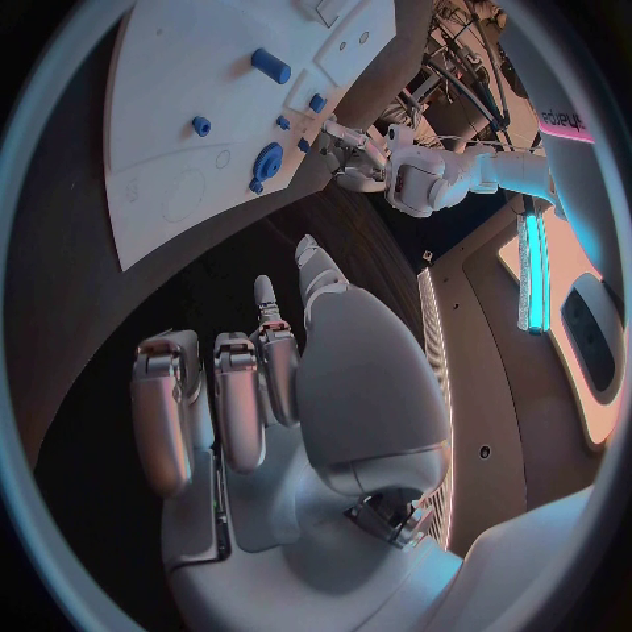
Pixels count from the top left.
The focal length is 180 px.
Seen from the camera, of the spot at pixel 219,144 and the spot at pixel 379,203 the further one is the spot at pixel 379,203.
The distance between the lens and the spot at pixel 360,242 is 1.63 meters.
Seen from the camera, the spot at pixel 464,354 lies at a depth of 1.24 meters.
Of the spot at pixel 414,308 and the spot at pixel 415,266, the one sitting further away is the spot at pixel 415,266.
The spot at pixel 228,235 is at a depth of 0.35 meters.
